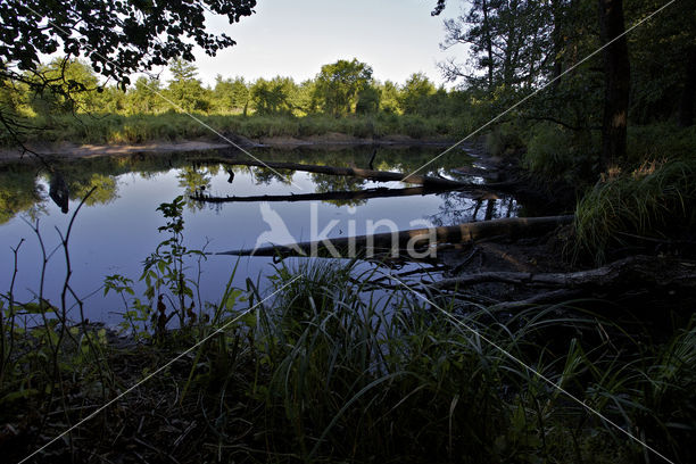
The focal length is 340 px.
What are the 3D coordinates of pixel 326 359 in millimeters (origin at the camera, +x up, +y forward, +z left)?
(-567, 1489, 94)

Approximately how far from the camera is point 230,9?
2.80m

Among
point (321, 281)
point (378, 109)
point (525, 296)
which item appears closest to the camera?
point (321, 281)

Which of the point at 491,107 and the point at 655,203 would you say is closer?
the point at 655,203

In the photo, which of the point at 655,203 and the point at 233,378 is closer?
the point at 233,378

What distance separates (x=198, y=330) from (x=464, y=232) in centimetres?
384

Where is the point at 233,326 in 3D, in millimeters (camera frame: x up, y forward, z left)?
(-517, 1826, 623)

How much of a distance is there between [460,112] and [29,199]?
73.4 feet

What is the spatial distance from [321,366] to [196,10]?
114 inches

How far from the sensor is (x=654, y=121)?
31.0ft

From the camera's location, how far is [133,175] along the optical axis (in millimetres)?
10327

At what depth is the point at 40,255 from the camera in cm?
431

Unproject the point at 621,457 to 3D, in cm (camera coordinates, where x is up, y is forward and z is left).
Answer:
(-79, 118, -96)

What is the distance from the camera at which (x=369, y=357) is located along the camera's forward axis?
1.48 meters

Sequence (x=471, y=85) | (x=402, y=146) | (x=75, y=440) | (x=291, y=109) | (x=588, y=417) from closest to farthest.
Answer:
(x=75, y=440) < (x=588, y=417) < (x=471, y=85) < (x=402, y=146) < (x=291, y=109)

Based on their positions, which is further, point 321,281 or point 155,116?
point 155,116

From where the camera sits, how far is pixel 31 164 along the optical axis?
12089 mm

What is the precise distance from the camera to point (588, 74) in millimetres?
6592

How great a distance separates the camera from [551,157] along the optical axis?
752cm

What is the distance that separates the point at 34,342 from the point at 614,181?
222 inches

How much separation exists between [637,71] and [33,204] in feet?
43.5

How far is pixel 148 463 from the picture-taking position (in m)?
1.16

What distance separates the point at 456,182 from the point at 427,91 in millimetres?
46420
